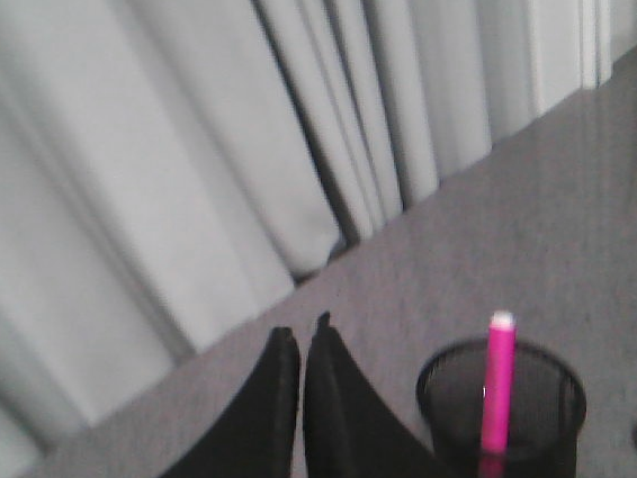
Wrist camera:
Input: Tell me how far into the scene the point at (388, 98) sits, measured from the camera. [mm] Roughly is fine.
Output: 669 millimeters.
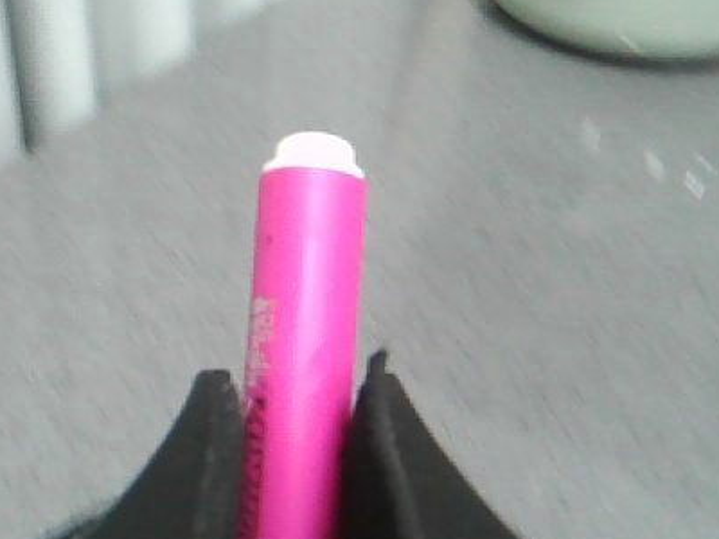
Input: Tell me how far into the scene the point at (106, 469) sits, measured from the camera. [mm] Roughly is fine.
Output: 366 millimeters.
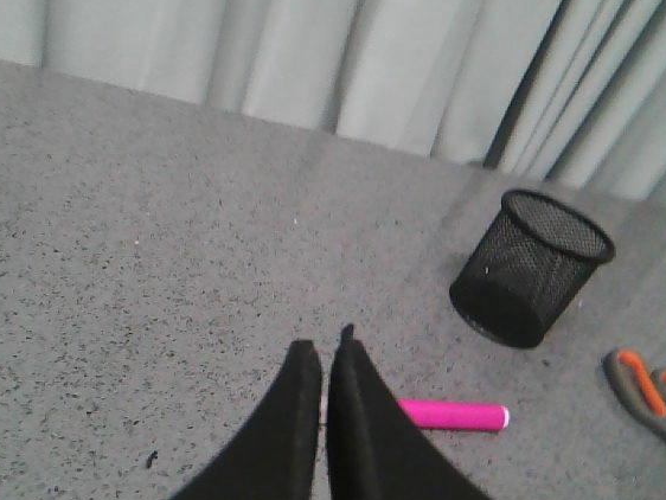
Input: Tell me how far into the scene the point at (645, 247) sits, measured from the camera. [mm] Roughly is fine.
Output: 714 millimeters.
